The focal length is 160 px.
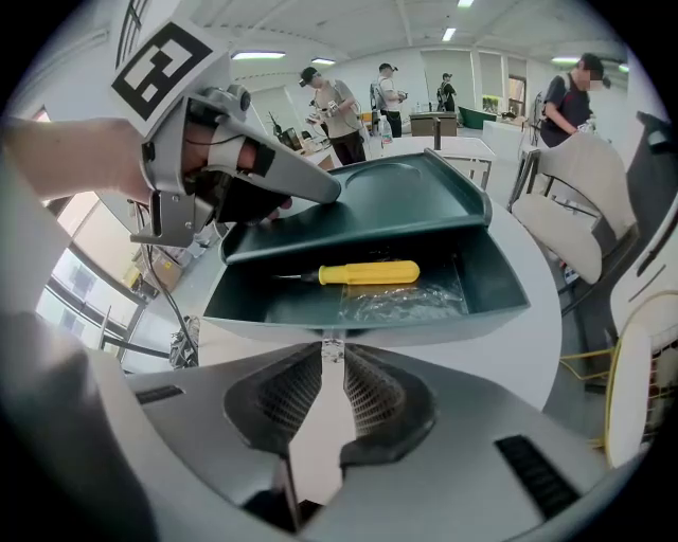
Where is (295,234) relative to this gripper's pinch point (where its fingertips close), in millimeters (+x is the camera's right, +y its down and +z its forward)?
(-29, -81, 30)

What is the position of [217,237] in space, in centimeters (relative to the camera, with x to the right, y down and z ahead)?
(-194.6, -47.3, 226.2)

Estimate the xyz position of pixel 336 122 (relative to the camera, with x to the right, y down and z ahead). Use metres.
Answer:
(0.003, -1.650, 1.461)

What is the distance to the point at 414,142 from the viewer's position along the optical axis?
88.9 cm

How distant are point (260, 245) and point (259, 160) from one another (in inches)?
3.07

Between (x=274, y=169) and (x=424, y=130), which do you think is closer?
(x=274, y=169)

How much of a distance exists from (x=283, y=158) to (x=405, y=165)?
0.141m

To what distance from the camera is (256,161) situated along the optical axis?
0.087m

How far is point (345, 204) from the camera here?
0.464 ft

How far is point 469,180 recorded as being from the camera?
99 mm

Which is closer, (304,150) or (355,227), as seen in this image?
(355,227)

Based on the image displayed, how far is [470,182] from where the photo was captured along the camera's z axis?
0.097 metres

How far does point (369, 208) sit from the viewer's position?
0.129 m

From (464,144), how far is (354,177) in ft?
3.929

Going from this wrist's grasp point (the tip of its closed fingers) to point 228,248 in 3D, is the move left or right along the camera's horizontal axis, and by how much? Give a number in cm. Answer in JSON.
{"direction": "left", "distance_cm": 10.6}

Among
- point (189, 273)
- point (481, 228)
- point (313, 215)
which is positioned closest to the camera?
point (481, 228)

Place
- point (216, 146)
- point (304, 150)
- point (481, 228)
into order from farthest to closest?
point (304, 150) → point (481, 228) → point (216, 146)

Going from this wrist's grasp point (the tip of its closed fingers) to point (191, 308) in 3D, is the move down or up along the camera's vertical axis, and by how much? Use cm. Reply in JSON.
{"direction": "down", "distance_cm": 43.5}

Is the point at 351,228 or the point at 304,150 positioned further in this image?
the point at 304,150

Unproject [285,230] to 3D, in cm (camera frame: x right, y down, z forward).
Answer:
(-4.8, -3.4, 14.5)

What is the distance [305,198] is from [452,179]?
0.445ft

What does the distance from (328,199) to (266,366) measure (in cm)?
13.2

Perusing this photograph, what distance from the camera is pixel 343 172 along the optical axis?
18.7 cm

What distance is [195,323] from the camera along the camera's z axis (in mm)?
1179

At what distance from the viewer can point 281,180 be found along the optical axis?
0.331ft

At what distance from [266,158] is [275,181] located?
0.67 inches

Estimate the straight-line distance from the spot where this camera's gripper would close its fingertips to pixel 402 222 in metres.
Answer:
0.100
